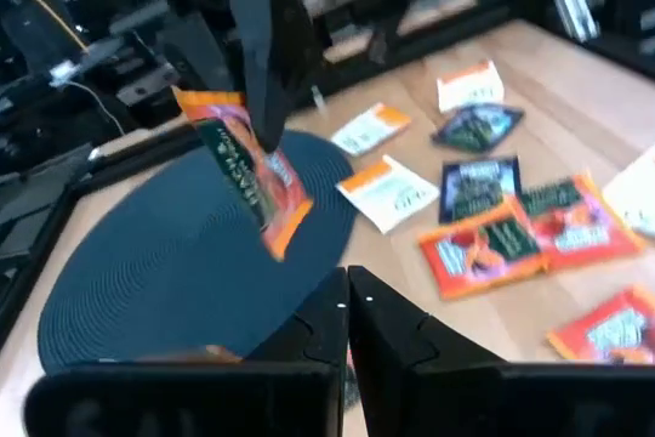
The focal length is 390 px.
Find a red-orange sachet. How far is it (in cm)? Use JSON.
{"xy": [258, 170], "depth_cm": 15.6}
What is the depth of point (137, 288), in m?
0.41
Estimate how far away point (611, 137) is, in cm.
33.1
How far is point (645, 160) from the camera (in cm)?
29.8
